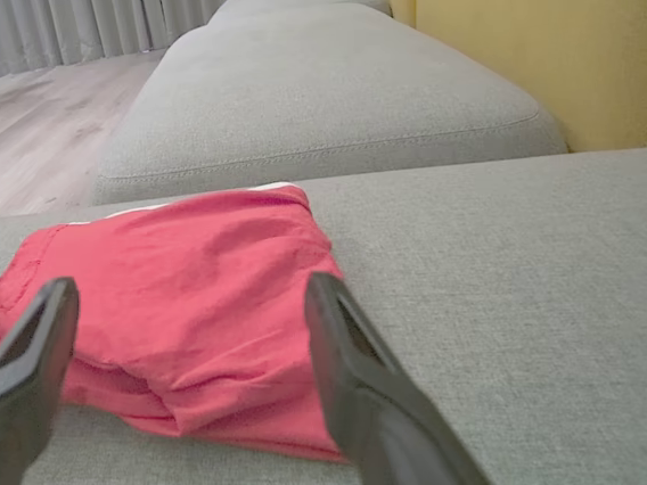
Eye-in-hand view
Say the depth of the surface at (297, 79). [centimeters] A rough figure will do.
80 cm

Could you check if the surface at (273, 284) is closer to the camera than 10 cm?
No

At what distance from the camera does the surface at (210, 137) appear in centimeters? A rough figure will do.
67 cm

